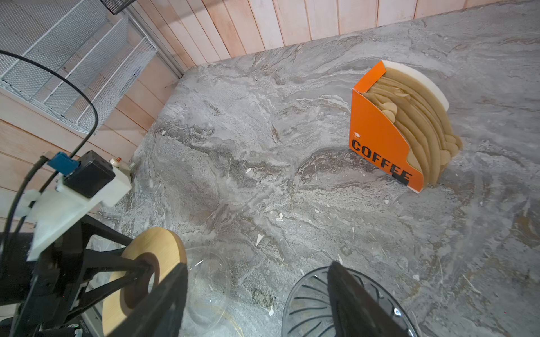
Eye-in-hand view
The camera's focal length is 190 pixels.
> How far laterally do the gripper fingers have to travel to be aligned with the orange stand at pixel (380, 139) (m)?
right: 0.160m
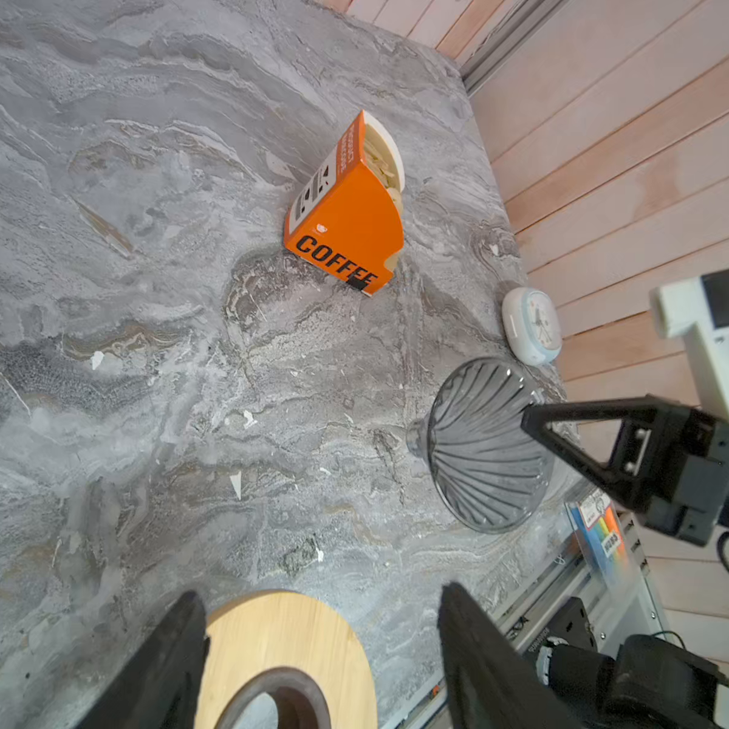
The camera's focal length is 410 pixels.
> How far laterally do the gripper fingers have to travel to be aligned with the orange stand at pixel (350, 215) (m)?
right: 0.030m
